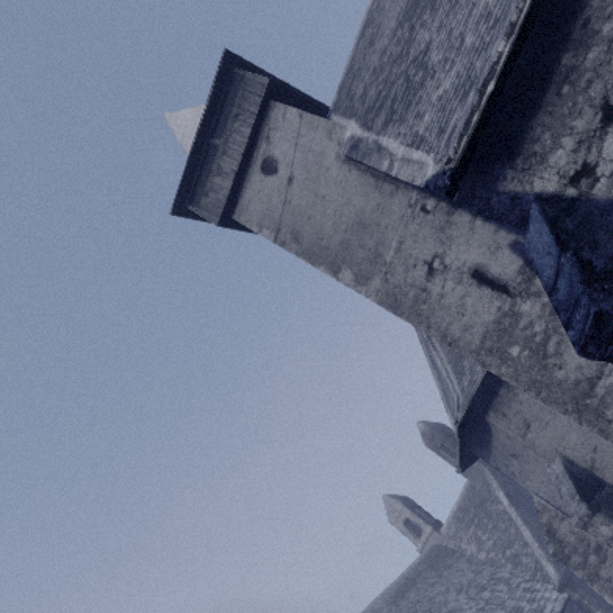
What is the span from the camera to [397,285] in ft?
31.9

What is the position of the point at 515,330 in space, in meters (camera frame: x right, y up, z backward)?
(3.51, -0.38, -8.33)

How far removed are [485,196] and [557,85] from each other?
1478 mm

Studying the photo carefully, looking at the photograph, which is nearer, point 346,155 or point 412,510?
point 346,155

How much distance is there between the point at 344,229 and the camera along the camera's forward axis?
10.5 m

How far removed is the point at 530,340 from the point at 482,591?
19057mm

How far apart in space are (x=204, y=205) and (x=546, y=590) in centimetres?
2053

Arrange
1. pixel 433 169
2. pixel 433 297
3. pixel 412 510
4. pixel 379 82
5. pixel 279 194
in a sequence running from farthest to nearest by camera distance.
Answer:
pixel 412 510 → pixel 279 194 → pixel 379 82 → pixel 433 297 → pixel 433 169

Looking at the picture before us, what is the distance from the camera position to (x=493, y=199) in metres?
6.16

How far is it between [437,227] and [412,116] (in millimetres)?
2169

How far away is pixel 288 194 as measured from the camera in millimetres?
11514

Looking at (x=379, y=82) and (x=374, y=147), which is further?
(x=379, y=82)

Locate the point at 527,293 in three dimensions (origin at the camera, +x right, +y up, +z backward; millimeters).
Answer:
(3677, 248, -8192)

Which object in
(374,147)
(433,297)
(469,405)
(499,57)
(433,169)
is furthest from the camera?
(469,405)

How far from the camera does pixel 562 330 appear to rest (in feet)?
25.8

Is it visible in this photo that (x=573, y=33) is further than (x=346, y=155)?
No

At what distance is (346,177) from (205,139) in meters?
4.59

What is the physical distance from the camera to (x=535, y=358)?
26.7 feet

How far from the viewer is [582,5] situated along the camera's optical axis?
216 inches

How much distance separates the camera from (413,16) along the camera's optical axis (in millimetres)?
9061

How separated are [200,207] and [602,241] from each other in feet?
33.1

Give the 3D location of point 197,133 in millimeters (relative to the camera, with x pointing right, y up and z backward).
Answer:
(-2776, 4486, -12735)

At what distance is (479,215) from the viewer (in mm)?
8693
